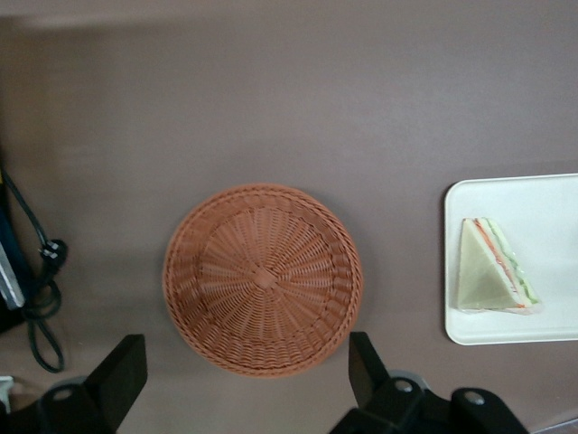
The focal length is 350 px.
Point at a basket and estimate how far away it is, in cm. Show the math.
Location: (264, 280)
Edge pixels: (163, 280), (361, 280)
Size in the image = 361 − 163 = 198 px
Actual size ≈ 29.1 cm
Depth = focal length × actual size ÷ size in the image = 350 × 29.1 ÷ 198 = 51.4 cm
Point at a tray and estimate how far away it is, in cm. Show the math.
Location: (535, 208)
Edge pixels: (510, 178), (512, 341)
Size in the image = √((512 − 510)² + (341 − 178)²) = 163 px
Actual size ≈ 26.5 cm
Depth = focal length × actual size ÷ size in the image = 350 × 26.5 ÷ 163 = 56.9 cm
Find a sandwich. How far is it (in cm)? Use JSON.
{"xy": [492, 282], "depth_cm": 51.3}
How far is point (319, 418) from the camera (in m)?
0.60
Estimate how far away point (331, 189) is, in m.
0.55
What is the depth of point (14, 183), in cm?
56.6
